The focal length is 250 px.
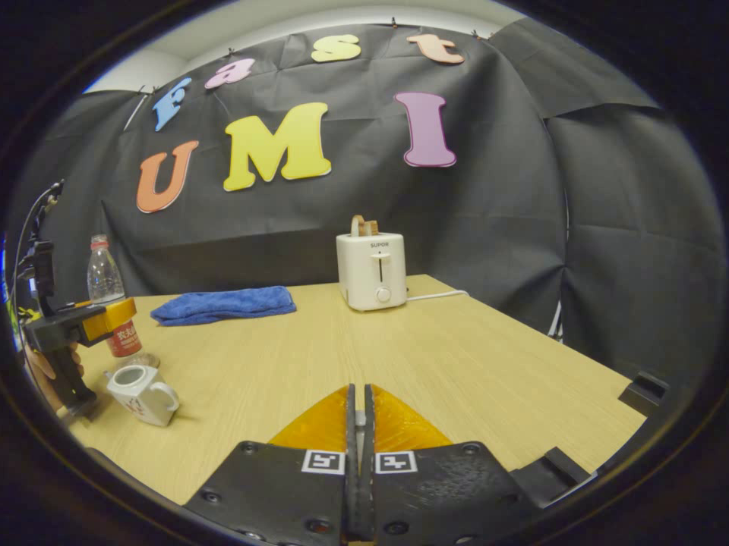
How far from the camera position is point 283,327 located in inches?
16.02

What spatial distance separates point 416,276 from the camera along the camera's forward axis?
0.725 m

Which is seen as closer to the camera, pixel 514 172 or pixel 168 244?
pixel 514 172

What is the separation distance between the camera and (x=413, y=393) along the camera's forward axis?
21.0 cm

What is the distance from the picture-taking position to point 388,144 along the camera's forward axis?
1.973 ft

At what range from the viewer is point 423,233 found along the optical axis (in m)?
0.681

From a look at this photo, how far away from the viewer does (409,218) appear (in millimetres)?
667

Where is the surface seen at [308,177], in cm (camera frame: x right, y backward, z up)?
(-14.9, -63.5, 30.1)

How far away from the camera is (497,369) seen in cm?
23.5

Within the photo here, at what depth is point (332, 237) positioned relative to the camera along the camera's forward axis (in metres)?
0.672

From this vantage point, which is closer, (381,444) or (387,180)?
(381,444)

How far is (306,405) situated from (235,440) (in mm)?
80

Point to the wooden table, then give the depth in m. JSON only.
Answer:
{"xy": [452, 356], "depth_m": 0.278}

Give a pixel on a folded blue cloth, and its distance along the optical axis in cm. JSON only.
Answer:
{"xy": [222, 305], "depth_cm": 46.3}

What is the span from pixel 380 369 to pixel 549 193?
2.435ft

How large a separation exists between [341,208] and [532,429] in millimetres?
653

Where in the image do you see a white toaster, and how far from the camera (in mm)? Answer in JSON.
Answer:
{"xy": [373, 269], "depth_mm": 455}

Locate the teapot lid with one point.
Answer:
[361,418]

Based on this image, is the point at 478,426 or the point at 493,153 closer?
the point at 478,426

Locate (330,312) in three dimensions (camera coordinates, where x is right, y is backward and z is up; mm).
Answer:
(-65, -478, -85)

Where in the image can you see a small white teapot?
[141, 395]
